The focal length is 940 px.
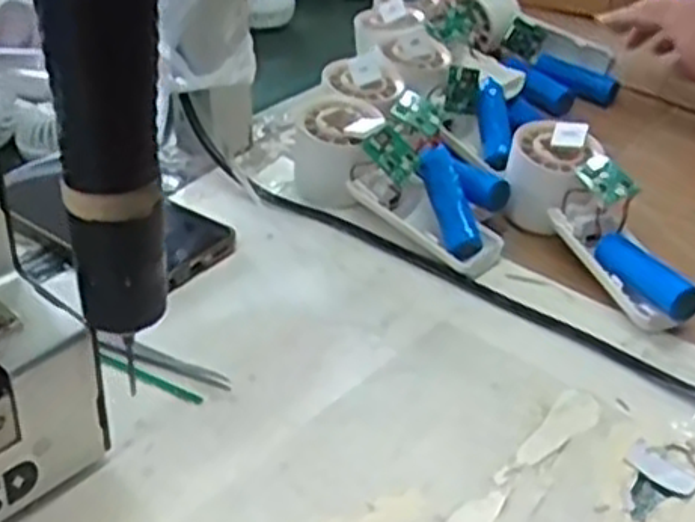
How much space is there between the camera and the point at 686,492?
1.407 feet

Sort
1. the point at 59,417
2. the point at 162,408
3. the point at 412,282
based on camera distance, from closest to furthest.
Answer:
the point at 59,417 < the point at 162,408 < the point at 412,282

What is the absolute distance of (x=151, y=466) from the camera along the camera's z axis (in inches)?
17.00

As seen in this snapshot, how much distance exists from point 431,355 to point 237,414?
4.34 inches

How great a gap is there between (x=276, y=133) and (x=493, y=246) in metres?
0.21

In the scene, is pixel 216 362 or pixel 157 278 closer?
pixel 157 278

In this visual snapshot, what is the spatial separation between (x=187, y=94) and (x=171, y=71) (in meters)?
0.02

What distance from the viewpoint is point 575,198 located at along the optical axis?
1.841ft

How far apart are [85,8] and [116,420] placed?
22.6 centimetres

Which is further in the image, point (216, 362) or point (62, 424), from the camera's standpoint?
point (216, 362)

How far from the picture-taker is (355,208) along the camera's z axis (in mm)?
597

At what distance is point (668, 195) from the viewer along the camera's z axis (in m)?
0.64

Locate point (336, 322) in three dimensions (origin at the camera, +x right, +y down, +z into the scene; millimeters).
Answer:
(-6, 34, 528)

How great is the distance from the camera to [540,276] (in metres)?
0.56

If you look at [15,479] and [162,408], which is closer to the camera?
[15,479]

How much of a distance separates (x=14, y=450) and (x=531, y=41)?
56.1 cm

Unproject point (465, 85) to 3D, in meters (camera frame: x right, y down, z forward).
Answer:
(0.083, -0.125, 0.664)

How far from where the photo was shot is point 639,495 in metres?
0.43

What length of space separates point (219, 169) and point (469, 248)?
0.613 ft

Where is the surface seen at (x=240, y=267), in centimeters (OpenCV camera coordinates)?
(-6.4, 0.4, 56.6)

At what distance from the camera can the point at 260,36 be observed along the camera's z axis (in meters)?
0.88

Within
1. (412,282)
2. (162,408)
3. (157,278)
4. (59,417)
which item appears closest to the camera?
(157,278)

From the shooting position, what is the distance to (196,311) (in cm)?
52.5
